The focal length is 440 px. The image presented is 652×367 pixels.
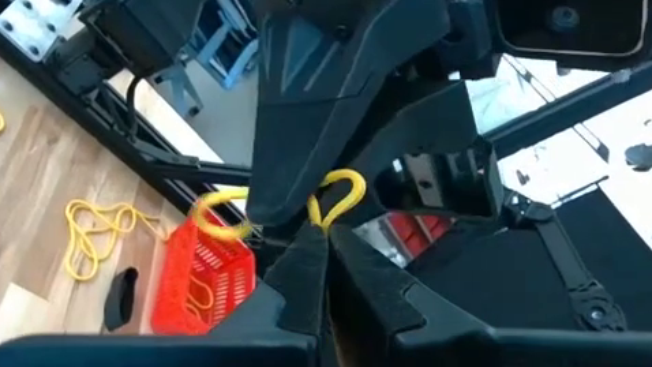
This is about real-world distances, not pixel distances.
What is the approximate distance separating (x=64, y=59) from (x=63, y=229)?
0.580 feet

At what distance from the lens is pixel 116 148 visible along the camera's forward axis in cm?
48.8

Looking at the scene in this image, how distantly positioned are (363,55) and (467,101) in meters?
0.046

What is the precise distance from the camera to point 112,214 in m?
0.447

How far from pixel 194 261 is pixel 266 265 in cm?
13.6

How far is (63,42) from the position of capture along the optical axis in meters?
0.440

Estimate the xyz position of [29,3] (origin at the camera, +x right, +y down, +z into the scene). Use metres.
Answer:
(-0.314, -0.190, 0.433)

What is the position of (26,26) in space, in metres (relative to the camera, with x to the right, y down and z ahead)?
(-0.302, -0.158, 0.413)

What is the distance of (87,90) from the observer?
443mm

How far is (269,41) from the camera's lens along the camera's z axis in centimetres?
13.8

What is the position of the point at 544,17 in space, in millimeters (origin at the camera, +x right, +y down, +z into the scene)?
(69, -53, 145)

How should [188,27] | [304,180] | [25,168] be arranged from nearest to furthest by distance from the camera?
[304,180] → [25,168] → [188,27]

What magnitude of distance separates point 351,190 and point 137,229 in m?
0.408

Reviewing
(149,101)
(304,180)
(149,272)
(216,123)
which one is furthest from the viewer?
(216,123)

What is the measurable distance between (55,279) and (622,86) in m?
0.625

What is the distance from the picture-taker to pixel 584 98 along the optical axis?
548mm

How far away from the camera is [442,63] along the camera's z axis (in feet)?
0.528

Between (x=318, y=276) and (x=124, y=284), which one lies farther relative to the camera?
(x=124, y=284)

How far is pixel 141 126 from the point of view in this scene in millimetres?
531

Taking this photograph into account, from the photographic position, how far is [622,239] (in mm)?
1592

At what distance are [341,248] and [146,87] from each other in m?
0.594

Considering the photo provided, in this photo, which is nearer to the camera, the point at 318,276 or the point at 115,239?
the point at 318,276

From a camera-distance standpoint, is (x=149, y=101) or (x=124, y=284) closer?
(x=124, y=284)
